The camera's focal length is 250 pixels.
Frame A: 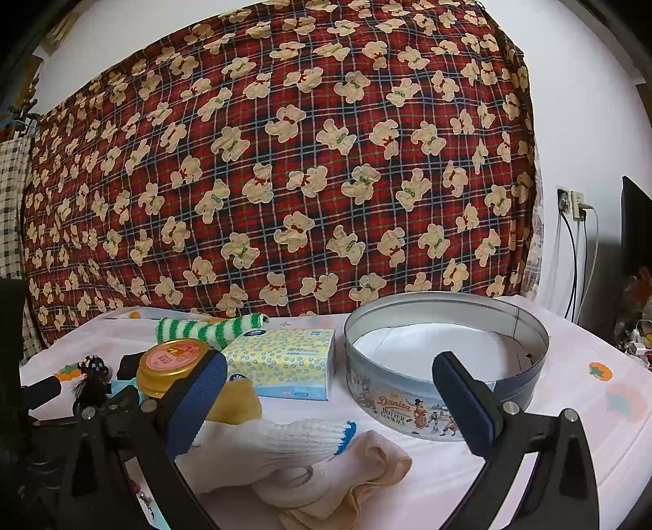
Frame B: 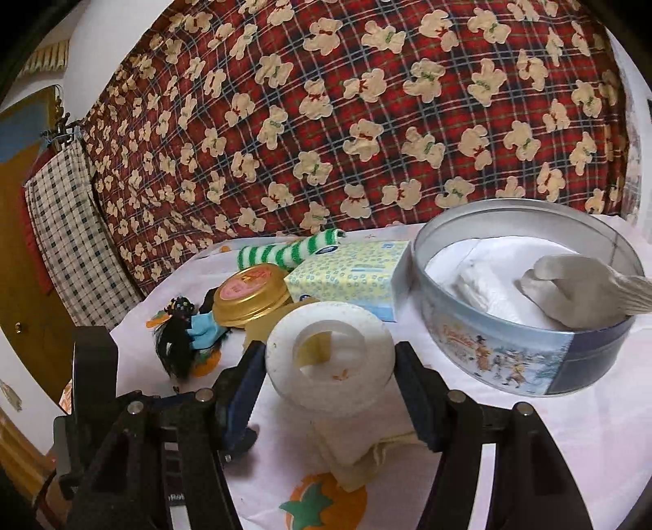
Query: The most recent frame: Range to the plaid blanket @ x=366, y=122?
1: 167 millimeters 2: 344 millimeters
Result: 2
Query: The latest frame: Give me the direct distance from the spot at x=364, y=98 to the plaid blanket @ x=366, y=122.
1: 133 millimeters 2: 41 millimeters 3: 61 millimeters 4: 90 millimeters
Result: 2
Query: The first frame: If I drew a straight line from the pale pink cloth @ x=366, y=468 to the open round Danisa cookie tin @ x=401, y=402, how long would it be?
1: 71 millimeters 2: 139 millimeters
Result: 1
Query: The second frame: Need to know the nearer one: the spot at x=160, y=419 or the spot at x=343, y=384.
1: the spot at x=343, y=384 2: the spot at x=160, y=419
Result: 2
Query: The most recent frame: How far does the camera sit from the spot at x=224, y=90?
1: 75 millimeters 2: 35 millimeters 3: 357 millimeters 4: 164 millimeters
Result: 3
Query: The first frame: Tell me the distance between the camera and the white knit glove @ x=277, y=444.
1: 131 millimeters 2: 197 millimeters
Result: 1
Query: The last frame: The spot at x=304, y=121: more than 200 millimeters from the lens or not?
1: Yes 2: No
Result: 1
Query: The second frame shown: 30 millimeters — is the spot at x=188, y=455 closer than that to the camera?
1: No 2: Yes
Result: 1
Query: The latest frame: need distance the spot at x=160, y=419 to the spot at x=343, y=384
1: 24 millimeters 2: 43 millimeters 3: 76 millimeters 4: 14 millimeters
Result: 3
